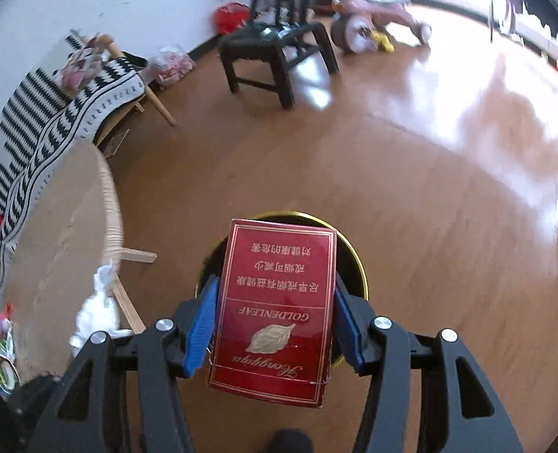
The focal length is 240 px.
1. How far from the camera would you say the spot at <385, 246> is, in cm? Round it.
About 54cm.
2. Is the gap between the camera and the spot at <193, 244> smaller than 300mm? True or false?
False
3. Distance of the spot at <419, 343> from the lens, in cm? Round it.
I'd estimate 7cm.
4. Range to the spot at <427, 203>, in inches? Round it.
Approximately 22in.
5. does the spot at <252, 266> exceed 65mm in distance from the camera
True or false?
True
